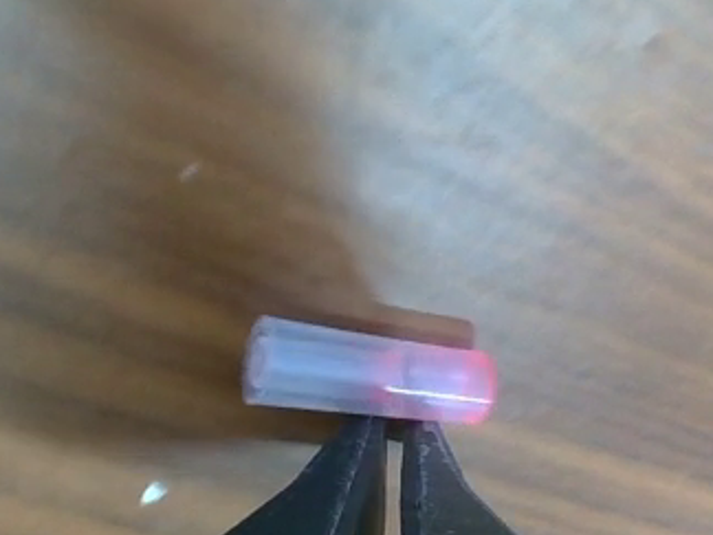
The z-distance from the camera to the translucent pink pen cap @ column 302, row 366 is 13.1 centimetres.
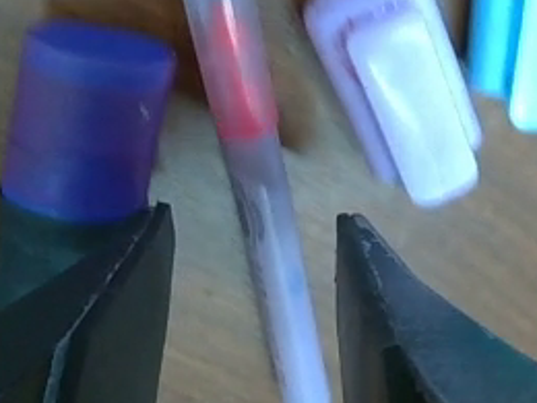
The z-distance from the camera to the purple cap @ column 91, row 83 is 13.5 centimetres.
